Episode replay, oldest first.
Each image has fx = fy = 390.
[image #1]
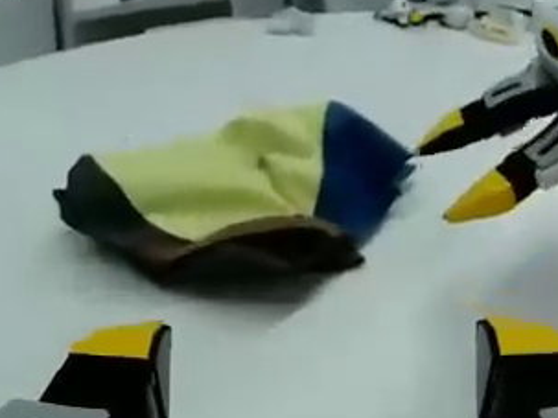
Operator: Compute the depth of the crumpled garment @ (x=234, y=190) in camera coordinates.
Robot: 31.8 cm
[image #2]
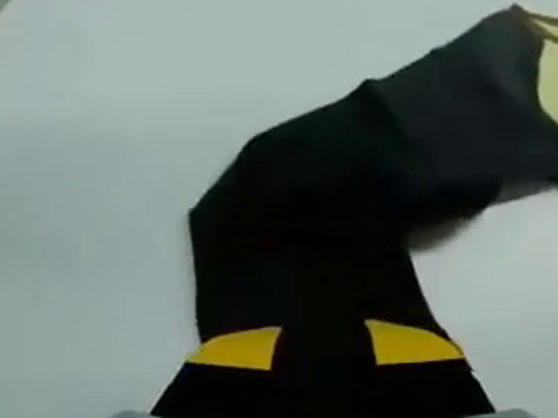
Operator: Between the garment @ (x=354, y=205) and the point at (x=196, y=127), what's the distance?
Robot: 9.9 cm
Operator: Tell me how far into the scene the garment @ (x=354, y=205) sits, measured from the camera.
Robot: 16.6 cm
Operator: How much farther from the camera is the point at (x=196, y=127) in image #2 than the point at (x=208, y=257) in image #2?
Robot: 4.6 cm
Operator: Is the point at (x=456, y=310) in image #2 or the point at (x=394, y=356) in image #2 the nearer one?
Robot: the point at (x=394, y=356) in image #2
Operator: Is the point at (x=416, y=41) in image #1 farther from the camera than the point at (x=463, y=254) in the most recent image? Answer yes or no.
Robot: yes
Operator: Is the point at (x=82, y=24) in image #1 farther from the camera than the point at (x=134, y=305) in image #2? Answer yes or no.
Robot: yes
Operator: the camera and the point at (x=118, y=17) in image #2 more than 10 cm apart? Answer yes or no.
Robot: yes
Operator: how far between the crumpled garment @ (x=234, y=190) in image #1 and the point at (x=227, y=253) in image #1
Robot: 7.0 cm
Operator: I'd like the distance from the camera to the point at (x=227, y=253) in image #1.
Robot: 26.3 cm
